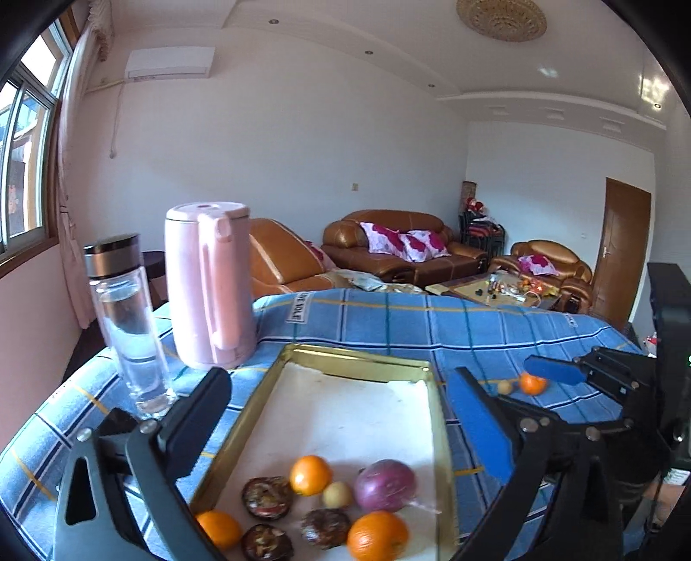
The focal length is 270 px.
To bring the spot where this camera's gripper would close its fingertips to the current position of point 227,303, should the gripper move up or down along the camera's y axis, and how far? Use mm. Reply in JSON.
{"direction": "up", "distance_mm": 26}

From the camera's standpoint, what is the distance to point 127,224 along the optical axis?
1658mm

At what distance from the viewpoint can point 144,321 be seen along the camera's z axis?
0.723ft

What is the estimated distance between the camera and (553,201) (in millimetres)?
2852

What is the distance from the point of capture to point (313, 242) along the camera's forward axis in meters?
2.802

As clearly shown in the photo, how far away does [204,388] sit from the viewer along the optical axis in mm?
90

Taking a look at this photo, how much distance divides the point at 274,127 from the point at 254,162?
1.310 ft

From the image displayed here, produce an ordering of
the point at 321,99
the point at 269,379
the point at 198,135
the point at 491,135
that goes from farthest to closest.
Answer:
the point at 491,135
the point at 321,99
the point at 198,135
the point at 269,379

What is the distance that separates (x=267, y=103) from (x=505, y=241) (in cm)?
394.5

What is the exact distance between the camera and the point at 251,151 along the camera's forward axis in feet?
6.831

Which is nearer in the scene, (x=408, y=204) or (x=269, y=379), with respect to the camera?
(x=269, y=379)

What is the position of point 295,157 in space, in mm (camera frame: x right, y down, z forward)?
(-422, -1364, 2345)

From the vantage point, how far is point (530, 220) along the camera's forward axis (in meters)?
3.239

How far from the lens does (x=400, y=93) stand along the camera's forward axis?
2.712 meters

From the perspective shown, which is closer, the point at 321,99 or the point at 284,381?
the point at 284,381

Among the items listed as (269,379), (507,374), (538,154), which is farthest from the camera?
(538,154)

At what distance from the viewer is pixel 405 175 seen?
3.218m

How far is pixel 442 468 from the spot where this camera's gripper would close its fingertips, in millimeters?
170

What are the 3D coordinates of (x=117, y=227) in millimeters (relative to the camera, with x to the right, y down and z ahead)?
(-1872, -573, 1603)

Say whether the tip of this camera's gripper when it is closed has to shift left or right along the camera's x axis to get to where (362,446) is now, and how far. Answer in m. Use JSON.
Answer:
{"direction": "right", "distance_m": 0.027}

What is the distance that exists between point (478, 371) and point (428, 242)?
2.760 m

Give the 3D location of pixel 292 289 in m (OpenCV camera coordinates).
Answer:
(-0.205, -0.026, 1.179)

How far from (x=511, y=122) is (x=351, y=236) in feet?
12.076

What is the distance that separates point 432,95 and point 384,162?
167.7 centimetres

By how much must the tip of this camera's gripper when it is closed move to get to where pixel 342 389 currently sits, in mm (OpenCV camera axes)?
(6, 89, 201)

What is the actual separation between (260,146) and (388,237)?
1525mm
